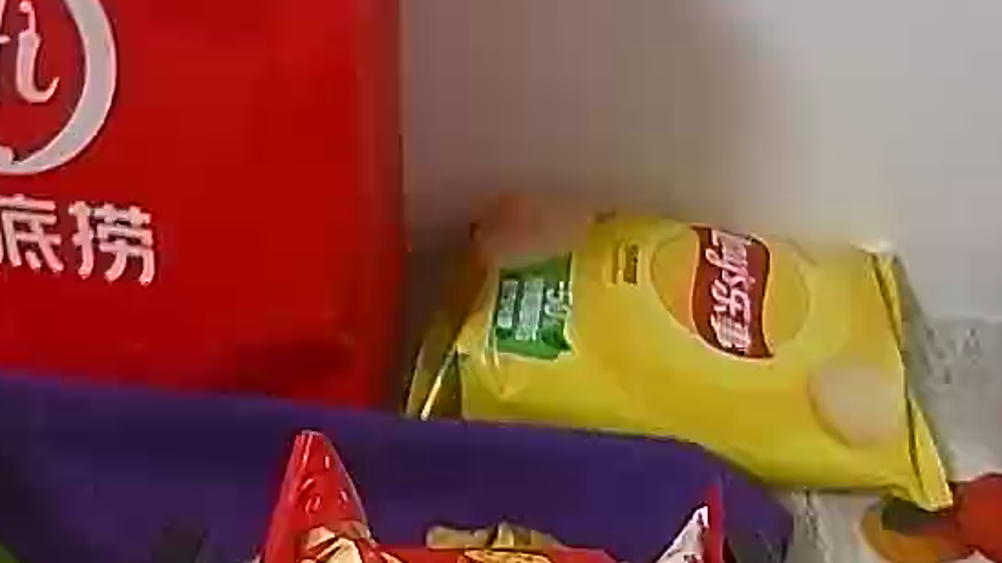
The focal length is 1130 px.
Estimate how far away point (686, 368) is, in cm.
37.2
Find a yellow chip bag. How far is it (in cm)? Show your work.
Position in the image: (750, 348)
Edge pixels: (451, 307), (904, 380)
Apparent size = √((904 - 451)² + (380 - 307)²) = 459 px
Actual size ≈ 16.4 cm
Depth = focal length · actual size / apparent size = 1130 · 16.4 / 459 = 40.4 cm
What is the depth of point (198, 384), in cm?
35.9
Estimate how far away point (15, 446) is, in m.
0.364
